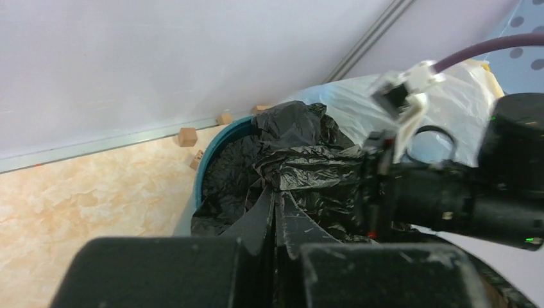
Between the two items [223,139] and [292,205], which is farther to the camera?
[223,139]

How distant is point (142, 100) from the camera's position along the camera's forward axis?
19.83 inches

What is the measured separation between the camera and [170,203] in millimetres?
512

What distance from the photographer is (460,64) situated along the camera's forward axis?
473 mm

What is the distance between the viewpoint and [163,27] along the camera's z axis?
394 millimetres

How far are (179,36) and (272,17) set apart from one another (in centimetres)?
17.3

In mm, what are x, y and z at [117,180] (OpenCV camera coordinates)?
(-281, 47, 486)

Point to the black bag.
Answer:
(301, 163)

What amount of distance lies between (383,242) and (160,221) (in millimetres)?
387

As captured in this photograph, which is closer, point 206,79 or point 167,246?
point 167,246

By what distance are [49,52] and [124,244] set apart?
16.67 inches

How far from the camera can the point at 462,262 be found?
0.103ft

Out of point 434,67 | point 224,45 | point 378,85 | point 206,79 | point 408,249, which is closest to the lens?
point 408,249

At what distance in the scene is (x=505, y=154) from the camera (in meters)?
0.19

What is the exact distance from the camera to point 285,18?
522 millimetres

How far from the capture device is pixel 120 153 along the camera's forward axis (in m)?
0.51

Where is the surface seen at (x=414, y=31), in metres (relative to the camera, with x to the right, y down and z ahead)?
(0.339, -0.302, 0.674)

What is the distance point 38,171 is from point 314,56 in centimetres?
61.4
